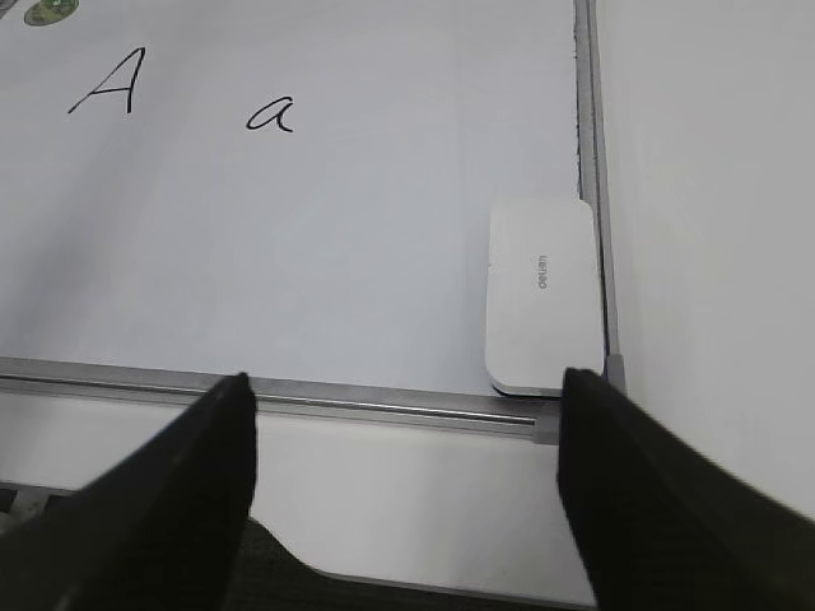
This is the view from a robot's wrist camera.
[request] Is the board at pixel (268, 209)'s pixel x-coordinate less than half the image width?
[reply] yes
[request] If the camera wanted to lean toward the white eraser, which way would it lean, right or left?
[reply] right
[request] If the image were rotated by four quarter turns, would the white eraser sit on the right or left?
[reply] right
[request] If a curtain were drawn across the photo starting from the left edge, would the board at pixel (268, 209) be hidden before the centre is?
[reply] yes
